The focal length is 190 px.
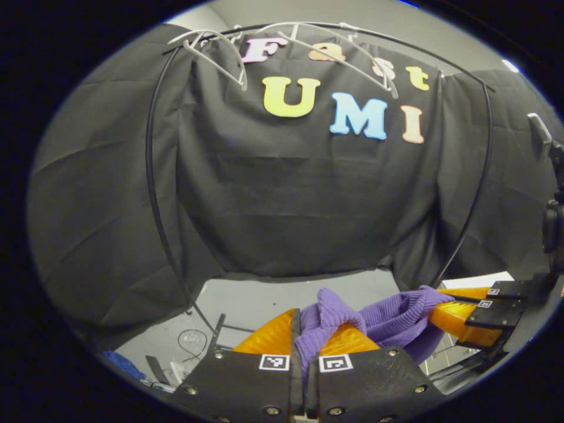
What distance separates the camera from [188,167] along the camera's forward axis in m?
0.872

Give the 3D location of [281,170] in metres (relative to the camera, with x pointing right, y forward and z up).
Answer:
(-0.004, 0.857, 0.219)

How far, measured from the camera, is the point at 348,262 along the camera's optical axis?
3.659 ft

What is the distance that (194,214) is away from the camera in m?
0.963

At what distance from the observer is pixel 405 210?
3.017ft

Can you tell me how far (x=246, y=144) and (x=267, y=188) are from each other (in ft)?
0.850

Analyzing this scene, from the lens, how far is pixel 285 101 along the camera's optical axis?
77.2 centimetres

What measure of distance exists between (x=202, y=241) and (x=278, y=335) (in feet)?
3.524

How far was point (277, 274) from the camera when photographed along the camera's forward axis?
3.739 feet

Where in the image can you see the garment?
(389,319)

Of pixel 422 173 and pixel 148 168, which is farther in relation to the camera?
pixel 422 173

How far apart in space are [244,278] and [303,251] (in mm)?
450

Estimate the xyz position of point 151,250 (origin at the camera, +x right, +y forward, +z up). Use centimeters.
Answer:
(-54.4, 62.1, -17.7)

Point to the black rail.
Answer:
[150, 175]

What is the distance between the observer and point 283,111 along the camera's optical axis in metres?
0.793

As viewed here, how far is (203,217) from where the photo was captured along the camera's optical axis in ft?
3.185

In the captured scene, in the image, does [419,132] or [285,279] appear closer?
[419,132]

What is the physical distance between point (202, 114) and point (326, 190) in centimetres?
78.5
